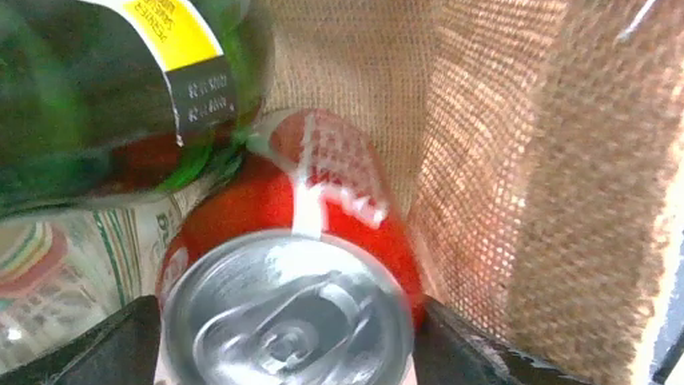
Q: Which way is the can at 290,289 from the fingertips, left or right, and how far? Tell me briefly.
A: Maybe 0.002 m to the right.
